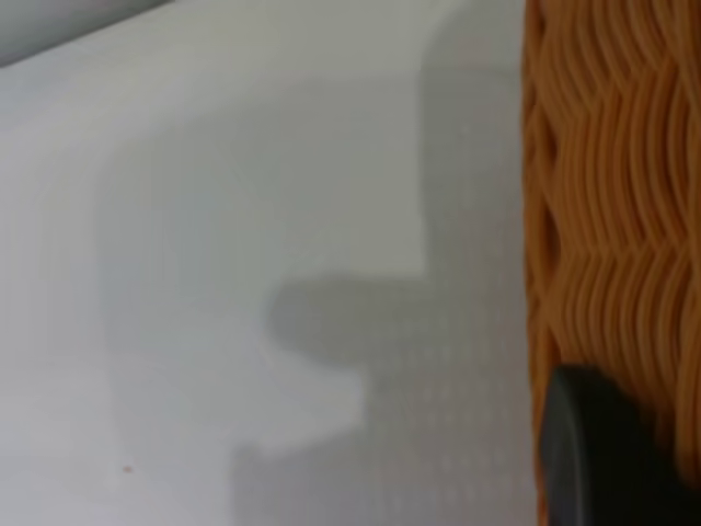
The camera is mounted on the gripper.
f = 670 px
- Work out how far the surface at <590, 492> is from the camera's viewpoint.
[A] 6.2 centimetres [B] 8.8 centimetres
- [B] 8.8 centimetres
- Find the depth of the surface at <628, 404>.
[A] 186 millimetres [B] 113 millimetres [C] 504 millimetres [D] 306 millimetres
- [B] 113 millimetres
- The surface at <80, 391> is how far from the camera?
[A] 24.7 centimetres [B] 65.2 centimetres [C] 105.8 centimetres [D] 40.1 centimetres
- [A] 24.7 centimetres
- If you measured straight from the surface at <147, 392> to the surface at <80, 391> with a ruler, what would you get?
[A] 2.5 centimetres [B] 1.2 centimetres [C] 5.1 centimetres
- [A] 2.5 centimetres
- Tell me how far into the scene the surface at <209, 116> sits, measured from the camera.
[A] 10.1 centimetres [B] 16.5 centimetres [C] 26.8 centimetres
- [C] 26.8 centimetres
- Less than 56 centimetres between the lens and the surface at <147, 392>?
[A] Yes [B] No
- [A] Yes
